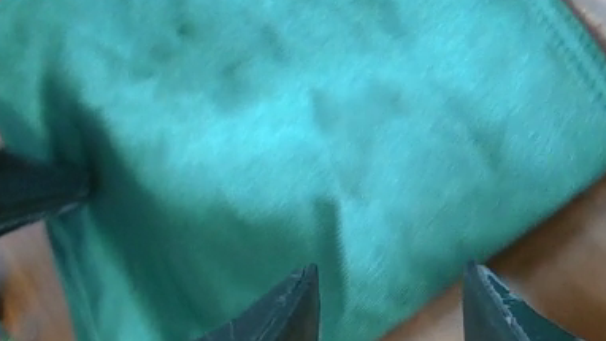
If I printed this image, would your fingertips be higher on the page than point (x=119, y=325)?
Yes.

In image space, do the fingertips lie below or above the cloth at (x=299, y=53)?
In the picture, the fingertips are below the cloth at (x=299, y=53).

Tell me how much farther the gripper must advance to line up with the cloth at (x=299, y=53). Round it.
Along where the gripper points, the separation between its tips and the cloth at (x=299, y=53) is 4 in.

